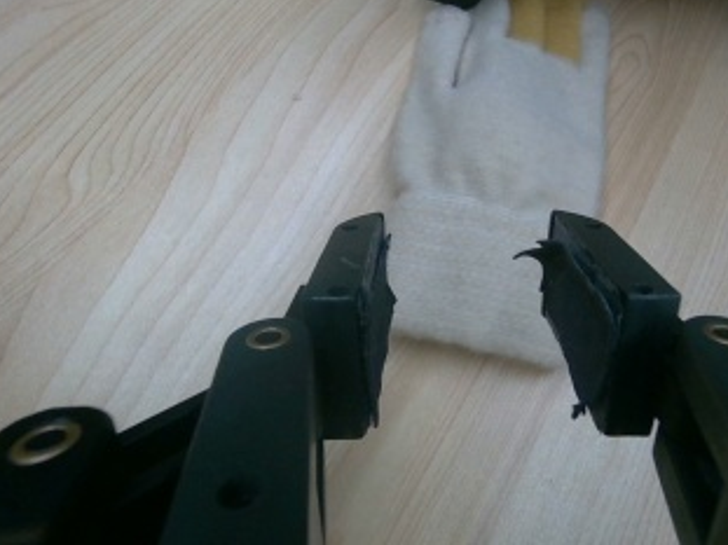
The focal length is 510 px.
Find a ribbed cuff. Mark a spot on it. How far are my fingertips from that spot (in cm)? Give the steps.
Where the fingertips would meet: pixel (479, 293), depth ≈ 11.2 cm
Ribbed cuff: pixel (469, 274), depth ≈ 17.5 cm
Forward = object depth - fingertip depth = 17.5 - 11.2 = 6.3 cm
Right of the fingertips ≈ 0.3 cm
Down from the fingertips ≈ -0.3 cm
Straight-line distance = √(forward² + right² + down²) = √(6.3² + 0.3² + (-0.3)²) = 6.3 cm
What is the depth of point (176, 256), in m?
0.18
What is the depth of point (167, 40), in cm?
22.4
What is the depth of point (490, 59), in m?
0.21
